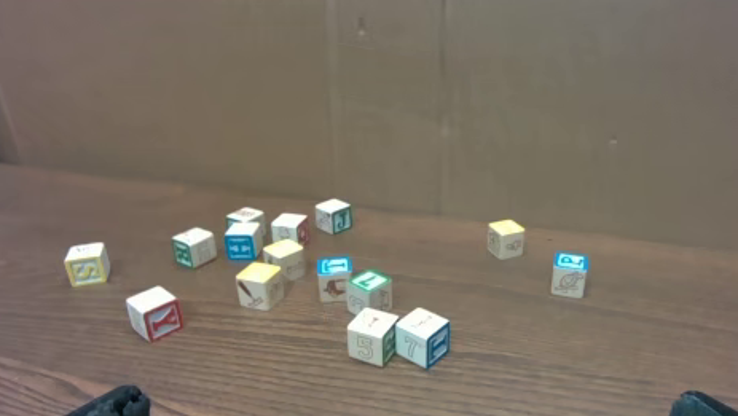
Give the depth of the surface at (435,252) relative to the camera.
[A] 499.8 cm
[B] 116.8 cm
[C] 241.6 cm
[D] 56.4 cm
Answer:
D
Give the depth of the surface at (153,397) relative to the camera.
[A] 9.7 cm
[B] 19.2 cm
[C] 37.8 cm
Answer:
C
Give the depth of the surface at (196,8) relative to the camera.
[A] 34.6 cm
[B] 70.7 cm
Answer:
B
Give the depth of the surface at (676,128) relative to the camera.
[A] 51.6 cm
[B] 103.7 cm
Answer:
A
